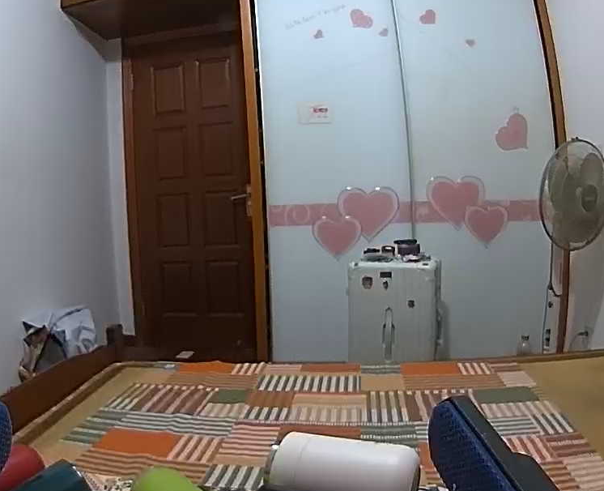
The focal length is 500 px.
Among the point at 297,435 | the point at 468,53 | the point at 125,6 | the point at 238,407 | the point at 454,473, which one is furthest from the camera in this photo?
the point at 125,6

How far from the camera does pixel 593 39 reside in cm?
174.6

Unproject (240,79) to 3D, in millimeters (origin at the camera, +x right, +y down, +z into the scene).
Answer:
(-346, -1000, 2895)

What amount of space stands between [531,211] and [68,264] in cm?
235.0

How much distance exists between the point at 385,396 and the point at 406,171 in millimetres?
1302

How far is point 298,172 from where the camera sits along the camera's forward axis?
7.669 ft

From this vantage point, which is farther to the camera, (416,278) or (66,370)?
(416,278)

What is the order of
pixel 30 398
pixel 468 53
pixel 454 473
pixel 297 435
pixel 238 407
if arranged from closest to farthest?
pixel 454 473, pixel 297 435, pixel 30 398, pixel 238 407, pixel 468 53

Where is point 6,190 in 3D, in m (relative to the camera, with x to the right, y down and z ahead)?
(-1.240, -0.244, 1.847)

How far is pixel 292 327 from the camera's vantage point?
2381mm

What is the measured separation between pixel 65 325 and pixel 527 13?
267.7 cm

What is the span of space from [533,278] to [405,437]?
1579 mm

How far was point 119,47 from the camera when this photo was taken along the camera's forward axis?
291.7cm

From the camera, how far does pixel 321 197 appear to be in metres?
2.338

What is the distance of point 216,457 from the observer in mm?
934

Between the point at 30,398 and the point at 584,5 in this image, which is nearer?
the point at 30,398

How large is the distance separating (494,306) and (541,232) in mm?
427

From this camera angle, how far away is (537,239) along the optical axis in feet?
7.409

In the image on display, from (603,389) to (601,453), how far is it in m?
0.398

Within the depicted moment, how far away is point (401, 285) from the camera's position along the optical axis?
193.6cm

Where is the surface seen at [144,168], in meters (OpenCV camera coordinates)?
(-0.967, -0.482, 2.979)

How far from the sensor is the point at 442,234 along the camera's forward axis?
90.45 inches
